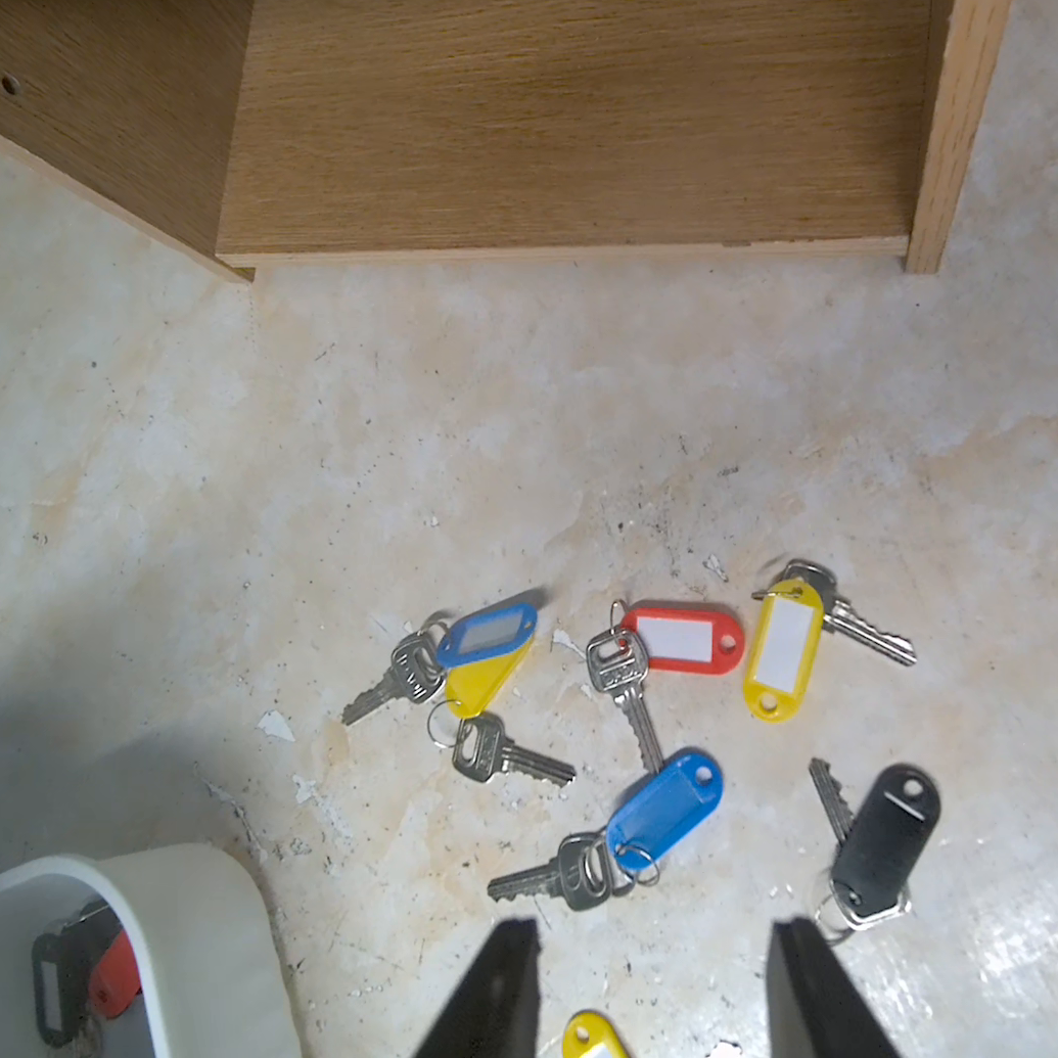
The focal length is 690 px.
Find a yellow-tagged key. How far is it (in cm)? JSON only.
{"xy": [789, 617], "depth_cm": 24.7}
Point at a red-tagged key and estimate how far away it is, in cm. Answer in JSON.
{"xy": [694, 639], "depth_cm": 25.9}
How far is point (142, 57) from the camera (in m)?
0.273
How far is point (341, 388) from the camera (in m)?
0.316
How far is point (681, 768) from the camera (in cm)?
25.6
